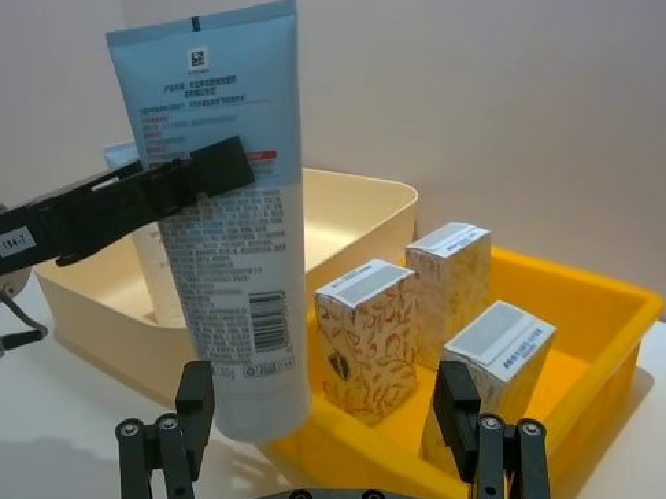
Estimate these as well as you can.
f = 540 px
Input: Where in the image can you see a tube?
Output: (226,272)
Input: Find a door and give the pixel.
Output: I'd need a view that shows the door, and this one doesn't.
